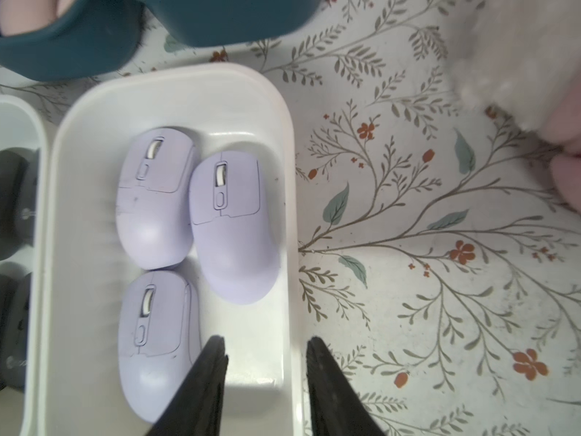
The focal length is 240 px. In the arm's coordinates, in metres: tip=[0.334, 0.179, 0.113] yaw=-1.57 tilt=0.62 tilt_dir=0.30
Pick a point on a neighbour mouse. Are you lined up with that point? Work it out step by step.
Neighbour mouse: pixel (238, 250)
Where the gripper would land if it went straight down: (292, 300)
Error right in the image ≈ -0.035 m
Error up in the image ≈ 0.036 m
Image right, in the arm's axes = (cos(yaw), sin(yaw)) = (cos(-1.57), sin(-1.57)) = (0.001, -1.000)
Image up, in the arm's axes = (-sin(yaw), cos(yaw)) = (1.000, 0.001)
Move = error right × image right + error up × image up = -0.035 × (0.001, -1.000) + 0.036 × (1.000, 0.001) = (0.036, 0.035) m
Goal = tip + move = (0.334, 0.179) + (0.036, 0.035) = (0.370, 0.214) m
Distance to move = √(0.036² + 0.035²) = 0.050 m
Lined up (within 0.02 m)? 0.050 ≥ 0.02, so no
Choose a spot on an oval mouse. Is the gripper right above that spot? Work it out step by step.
Oval mouse: pixel (153, 221)
Where the gripper would land if it went straight down: (292, 300)
Error right in the image ≈ -0.099 m
Error up in the image ≈ 0.055 m
Image right, in the arm's axes = (cos(yaw), sin(yaw)) = (cos(-1.57), sin(-1.57)) = (0.001, -1.000)
Image up, in the arm's axes = (-sin(yaw), cos(yaw)) = (1.000, 0.001)
Move = error right × image right + error up × image up = -0.099 × (0.001, -1.000) + 0.055 × (1.000, 0.001) = (0.055, 0.099) m
Goal = tip + move = (0.334, 0.179) + (0.055, 0.099) = (0.389, 0.278) m
Distance to move = √(0.055² + 0.099²) = 0.113 m
Lined up (within 0.02 m)? 0.113 ≥ 0.02, so no
